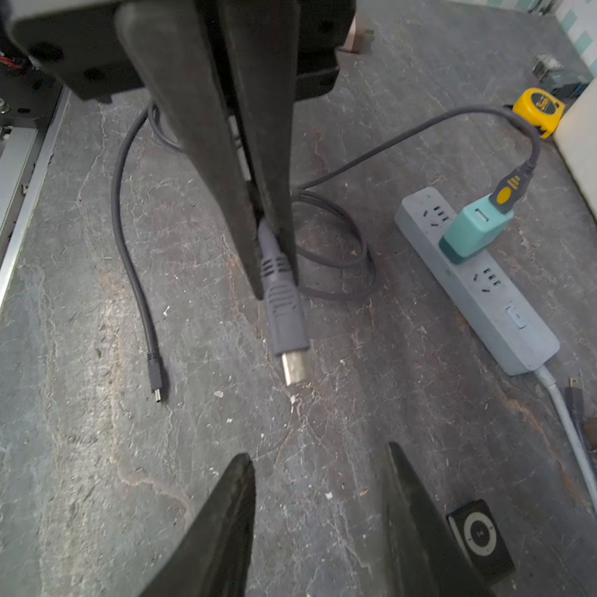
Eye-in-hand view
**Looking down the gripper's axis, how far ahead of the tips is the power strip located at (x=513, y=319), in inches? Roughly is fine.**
Roughly 7 inches

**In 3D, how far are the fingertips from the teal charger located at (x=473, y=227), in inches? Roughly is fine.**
Roughly 9 inches

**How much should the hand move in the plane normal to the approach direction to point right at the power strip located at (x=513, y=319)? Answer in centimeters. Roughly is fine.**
Right 17 centimeters; down 6 centimeters

